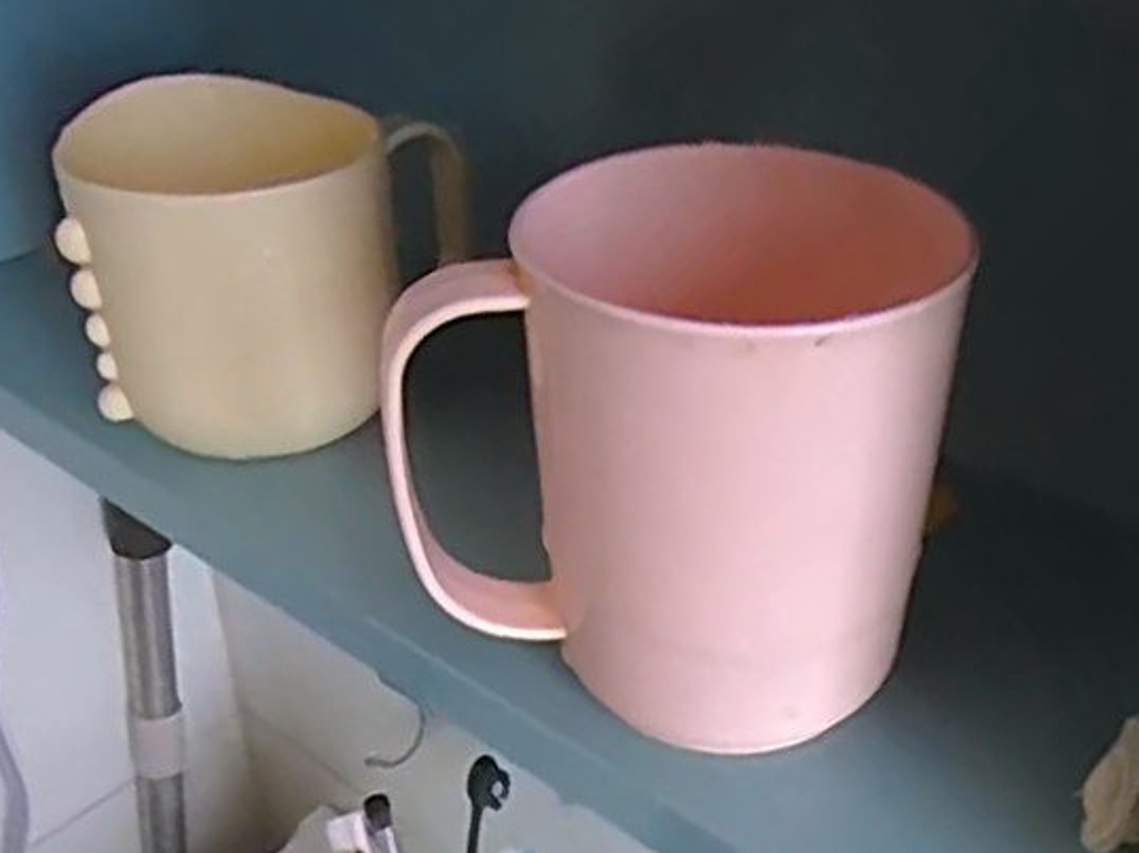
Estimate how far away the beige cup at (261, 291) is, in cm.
32.2
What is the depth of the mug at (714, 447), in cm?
23.7
